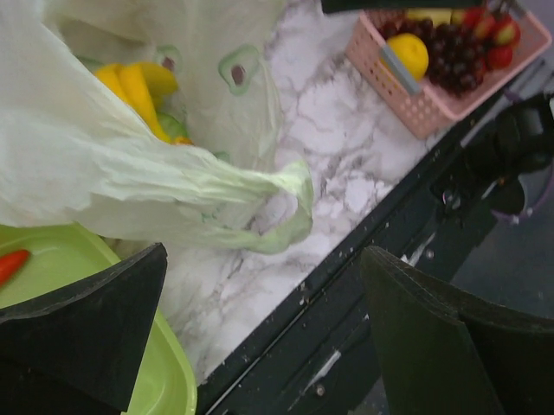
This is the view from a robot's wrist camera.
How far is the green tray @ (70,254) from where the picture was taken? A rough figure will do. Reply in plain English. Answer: From where the picture was taken, the green tray is about 38cm away.
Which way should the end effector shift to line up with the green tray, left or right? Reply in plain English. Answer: Relative to the end effector, the green tray falls on the left.
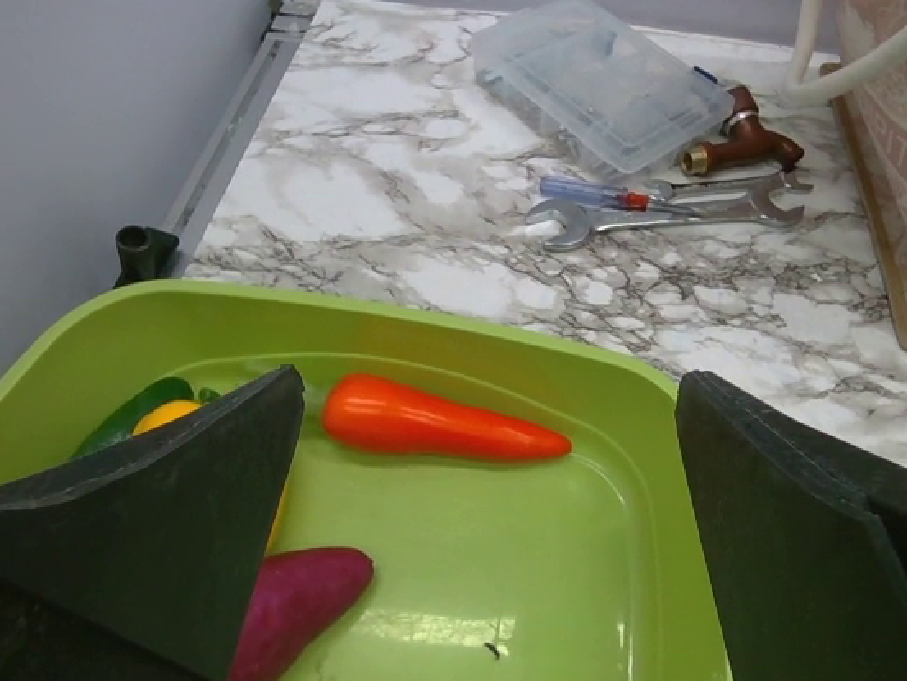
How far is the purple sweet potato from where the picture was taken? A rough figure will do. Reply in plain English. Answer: From where the picture was taken, the purple sweet potato is about 30cm away.
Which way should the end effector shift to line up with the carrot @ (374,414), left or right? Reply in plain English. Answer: Relative to the end effector, the carrot @ (374,414) falls on the left.
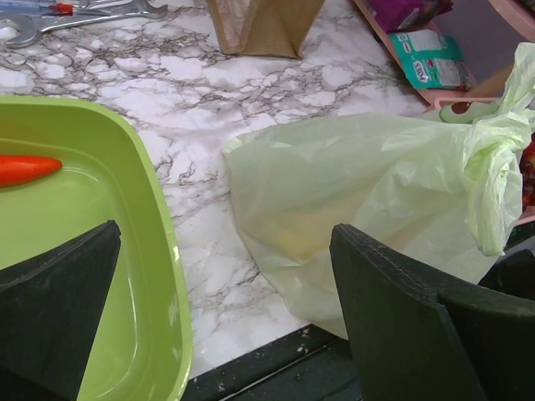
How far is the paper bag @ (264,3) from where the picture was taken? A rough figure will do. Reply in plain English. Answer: From where the picture was taken, the paper bag @ (264,3) is about 50cm away.
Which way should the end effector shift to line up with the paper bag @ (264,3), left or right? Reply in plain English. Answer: Relative to the end effector, the paper bag @ (264,3) falls on the right.
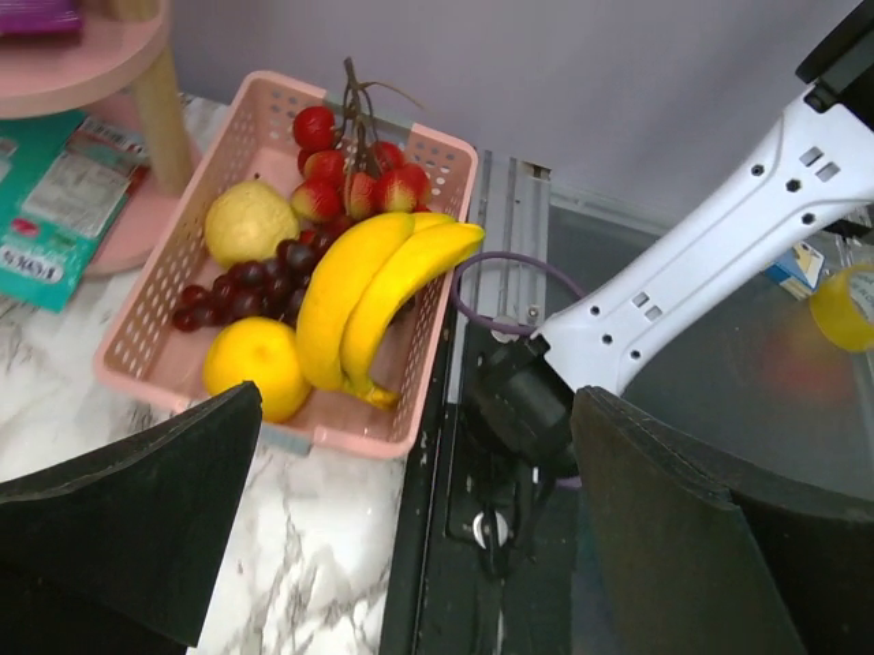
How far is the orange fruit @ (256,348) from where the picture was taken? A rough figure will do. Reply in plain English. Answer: From where the picture was taken, the orange fruit @ (256,348) is about 37cm away.
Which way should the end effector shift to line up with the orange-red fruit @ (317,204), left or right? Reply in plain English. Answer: Relative to the end effector, the orange-red fruit @ (317,204) falls on the left.
